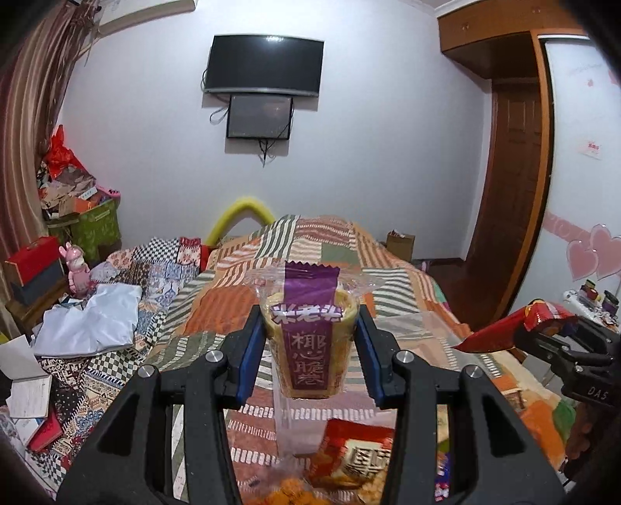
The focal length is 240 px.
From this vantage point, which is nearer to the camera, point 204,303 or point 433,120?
point 204,303

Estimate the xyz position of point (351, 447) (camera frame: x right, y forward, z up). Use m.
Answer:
(0.034, 0.147, -0.165)

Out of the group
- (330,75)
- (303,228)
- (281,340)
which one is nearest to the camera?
(281,340)

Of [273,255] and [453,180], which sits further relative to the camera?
[453,180]

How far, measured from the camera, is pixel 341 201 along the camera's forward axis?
1692 mm

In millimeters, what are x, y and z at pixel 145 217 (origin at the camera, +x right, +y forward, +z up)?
(-1182, 1393, 236)

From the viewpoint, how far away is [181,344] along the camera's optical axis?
350mm

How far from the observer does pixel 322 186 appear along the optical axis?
1618 millimetres

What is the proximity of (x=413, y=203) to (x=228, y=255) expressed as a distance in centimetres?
163.7

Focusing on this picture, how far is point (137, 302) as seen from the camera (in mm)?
621

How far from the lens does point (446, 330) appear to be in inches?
15.96

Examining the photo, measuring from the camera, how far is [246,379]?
0.071 m

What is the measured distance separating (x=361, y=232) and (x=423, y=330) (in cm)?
51.9

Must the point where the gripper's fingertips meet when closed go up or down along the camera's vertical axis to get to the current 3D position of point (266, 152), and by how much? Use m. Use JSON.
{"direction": "up", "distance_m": 0.671}

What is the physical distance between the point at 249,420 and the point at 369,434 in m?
0.150

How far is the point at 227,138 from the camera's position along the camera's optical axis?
4.242 feet

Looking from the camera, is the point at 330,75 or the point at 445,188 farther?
the point at 445,188

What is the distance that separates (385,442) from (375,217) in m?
1.767

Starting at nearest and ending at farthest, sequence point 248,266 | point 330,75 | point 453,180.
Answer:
point 248,266 < point 330,75 < point 453,180

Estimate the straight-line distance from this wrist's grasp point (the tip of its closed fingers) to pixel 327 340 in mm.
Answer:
35

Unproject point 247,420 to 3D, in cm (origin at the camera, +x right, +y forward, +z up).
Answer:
(-7.6, 22.4, -20.2)

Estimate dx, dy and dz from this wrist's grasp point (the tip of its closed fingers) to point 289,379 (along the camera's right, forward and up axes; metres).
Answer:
(-0.010, -0.024, -0.029)

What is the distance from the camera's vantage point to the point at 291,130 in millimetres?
1412

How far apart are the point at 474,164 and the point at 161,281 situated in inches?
101.72

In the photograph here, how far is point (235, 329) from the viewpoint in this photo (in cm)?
38.1

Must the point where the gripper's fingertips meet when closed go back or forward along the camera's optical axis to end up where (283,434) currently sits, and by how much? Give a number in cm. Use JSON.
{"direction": "forward", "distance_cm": 8.0}

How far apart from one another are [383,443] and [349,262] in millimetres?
508
